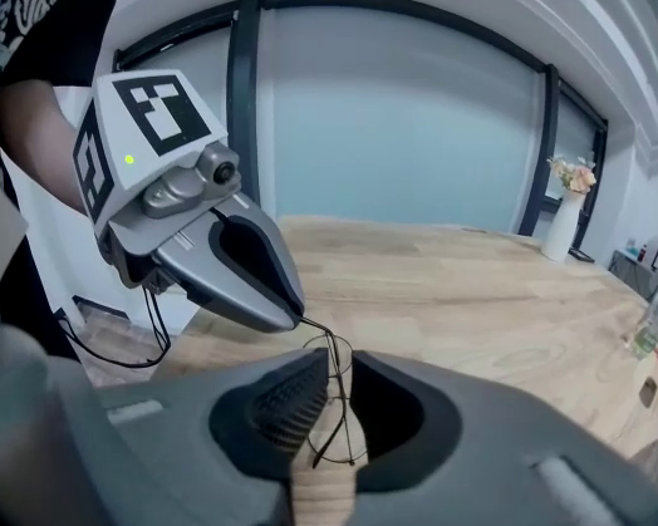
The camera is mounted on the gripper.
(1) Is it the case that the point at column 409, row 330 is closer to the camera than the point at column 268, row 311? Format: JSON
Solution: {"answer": false}
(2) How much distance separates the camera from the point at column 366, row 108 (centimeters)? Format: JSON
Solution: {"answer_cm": 77.6}
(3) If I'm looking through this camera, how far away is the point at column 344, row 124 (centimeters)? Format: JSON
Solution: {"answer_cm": 82.4}
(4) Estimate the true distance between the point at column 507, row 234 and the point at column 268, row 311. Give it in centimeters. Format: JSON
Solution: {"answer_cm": 96.5}
